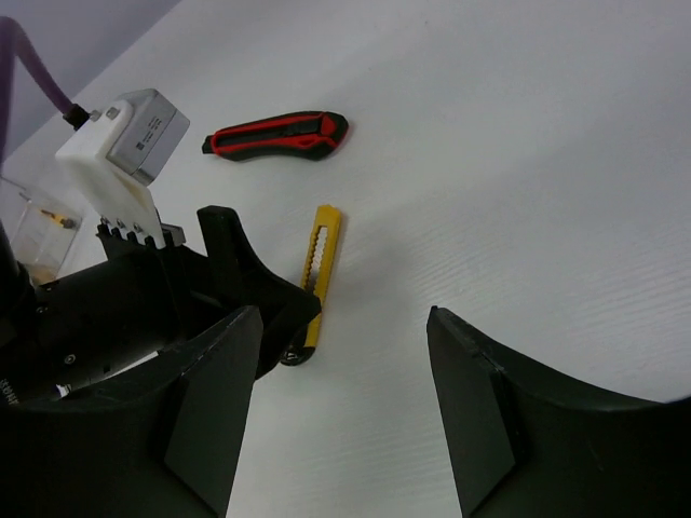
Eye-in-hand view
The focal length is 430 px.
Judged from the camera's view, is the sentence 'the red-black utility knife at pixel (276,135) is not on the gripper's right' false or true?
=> True
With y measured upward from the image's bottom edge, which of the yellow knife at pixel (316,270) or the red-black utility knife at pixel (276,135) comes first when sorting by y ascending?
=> The yellow knife
